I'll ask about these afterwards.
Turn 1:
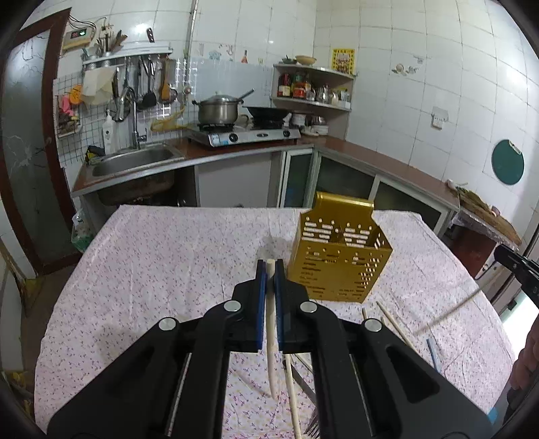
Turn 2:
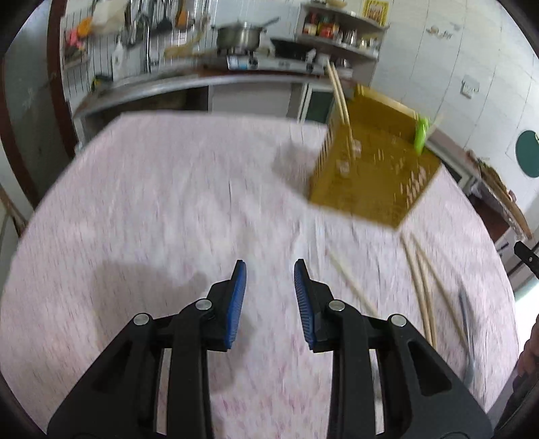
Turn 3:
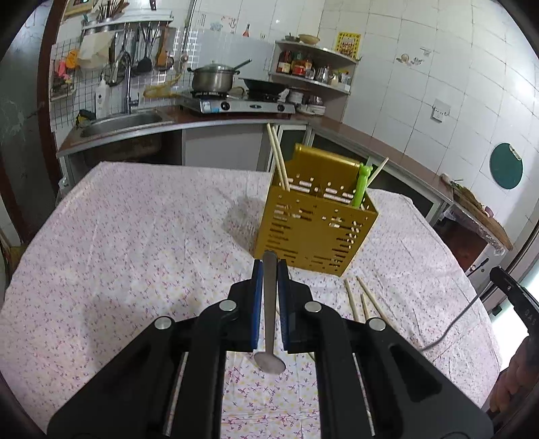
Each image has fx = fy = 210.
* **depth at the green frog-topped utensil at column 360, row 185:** 30.0 centimeters
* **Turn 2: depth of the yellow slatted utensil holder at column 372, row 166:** 22.6 centimeters
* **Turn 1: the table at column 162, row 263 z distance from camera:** 36.6 centimeters
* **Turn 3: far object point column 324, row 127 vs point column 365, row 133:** point column 365, row 133
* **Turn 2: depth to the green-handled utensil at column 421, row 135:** 23.2 centimeters
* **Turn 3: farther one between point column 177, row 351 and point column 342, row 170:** point column 342, row 170
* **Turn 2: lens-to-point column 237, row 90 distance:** 90.4 centimeters
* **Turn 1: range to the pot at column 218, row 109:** 104.9 centimeters
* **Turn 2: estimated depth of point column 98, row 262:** 17.1 centimeters
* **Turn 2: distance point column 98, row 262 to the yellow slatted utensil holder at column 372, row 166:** 34.2 centimeters
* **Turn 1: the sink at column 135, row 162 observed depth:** 91.8 centimeters
